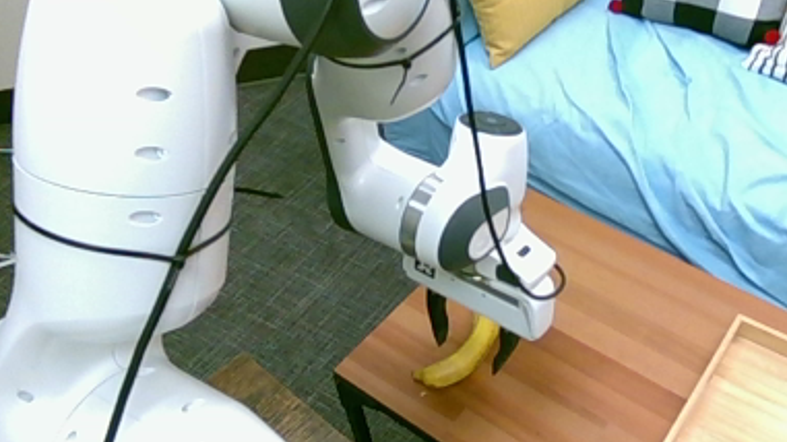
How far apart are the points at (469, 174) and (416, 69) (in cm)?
21.7
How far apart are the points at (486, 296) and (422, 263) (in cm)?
9.6
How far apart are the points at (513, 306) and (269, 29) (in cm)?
53.6
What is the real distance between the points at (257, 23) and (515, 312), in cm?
54.6
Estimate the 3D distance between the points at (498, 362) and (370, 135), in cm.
36.5
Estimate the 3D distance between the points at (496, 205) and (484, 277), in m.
0.17
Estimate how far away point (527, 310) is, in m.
0.95
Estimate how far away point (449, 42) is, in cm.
62.1
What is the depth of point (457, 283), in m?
1.00
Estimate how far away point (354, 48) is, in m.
0.46
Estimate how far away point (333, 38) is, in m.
0.46
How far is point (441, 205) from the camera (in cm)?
80.5
